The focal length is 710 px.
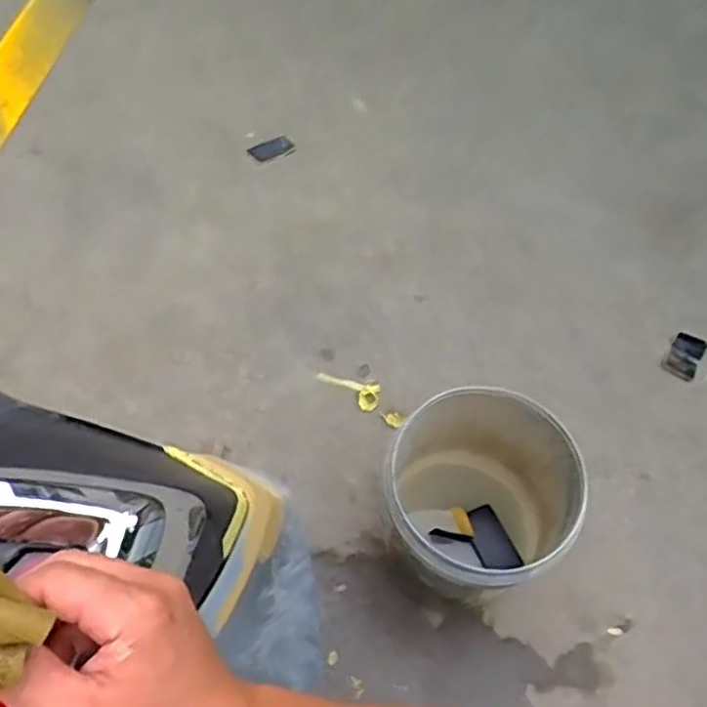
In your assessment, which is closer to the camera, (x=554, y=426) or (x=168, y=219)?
(x=554, y=426)

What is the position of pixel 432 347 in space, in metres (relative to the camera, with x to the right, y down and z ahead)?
(0.181, -0.015, 1.646)

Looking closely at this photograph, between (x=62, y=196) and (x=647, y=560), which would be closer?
(x=647, y=560)

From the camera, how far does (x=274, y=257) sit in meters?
1.72

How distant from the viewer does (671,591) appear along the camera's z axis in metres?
1.36

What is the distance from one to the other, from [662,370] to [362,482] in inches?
28.72

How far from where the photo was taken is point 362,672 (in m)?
1.28

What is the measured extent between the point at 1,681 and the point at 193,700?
73 mm

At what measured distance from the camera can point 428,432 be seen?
1335 mm

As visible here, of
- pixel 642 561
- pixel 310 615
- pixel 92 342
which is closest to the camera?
pixel 310 615

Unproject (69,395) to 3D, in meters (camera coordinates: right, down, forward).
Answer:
(-0.503, 0.074, 1.267)

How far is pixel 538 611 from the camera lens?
130.3 centimetres

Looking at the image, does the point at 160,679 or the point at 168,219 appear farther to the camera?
the point at 168,219

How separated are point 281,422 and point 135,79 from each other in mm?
1130

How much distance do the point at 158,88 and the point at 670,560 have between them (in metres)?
1.71

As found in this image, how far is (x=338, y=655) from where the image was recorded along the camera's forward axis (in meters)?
1.25

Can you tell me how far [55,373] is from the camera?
58.30 inches

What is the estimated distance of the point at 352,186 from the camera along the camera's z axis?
70.51 inches

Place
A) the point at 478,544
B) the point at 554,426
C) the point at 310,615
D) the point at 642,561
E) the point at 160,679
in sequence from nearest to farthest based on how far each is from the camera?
1. the point at 160,679
2. the point at 310,615
3. the point at 554,426
4. the point at 478,544
5. the point at 642,561

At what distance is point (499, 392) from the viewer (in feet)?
3.74

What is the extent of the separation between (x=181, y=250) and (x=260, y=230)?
193 mm

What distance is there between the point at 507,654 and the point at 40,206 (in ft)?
4.46

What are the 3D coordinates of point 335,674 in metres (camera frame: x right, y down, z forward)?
(-0.032, 0.568, 1.265)
